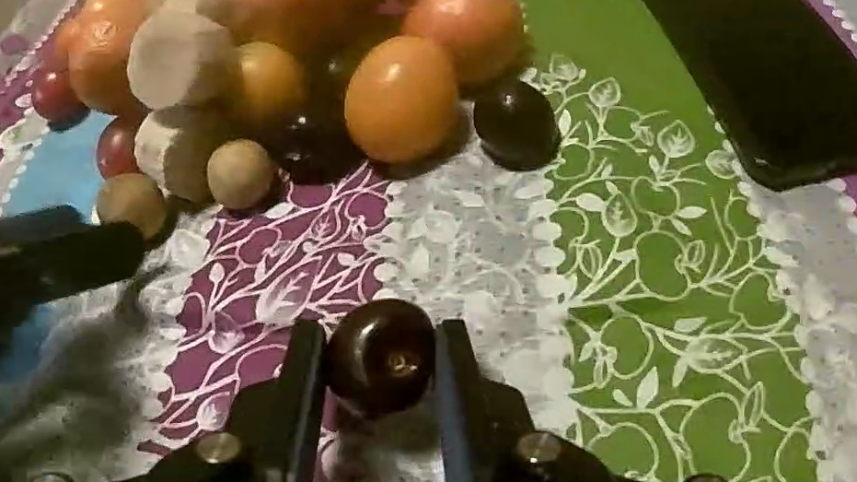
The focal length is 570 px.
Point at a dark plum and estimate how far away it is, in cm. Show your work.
Position in the image: (382, 369)
Edges: (380, 299), (380, 417)
Size in the image = 417 - 299 = 118 px
Physical size ≈ 2.5 cm
Depth = focal length · physical size / size in the image = 570 · 2.5 / 118 = 12.1 cm
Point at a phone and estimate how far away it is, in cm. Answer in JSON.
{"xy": [754, 52], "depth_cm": 16.5}
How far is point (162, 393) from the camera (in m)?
0.148
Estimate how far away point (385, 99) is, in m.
0.169
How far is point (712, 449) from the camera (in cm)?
10.1
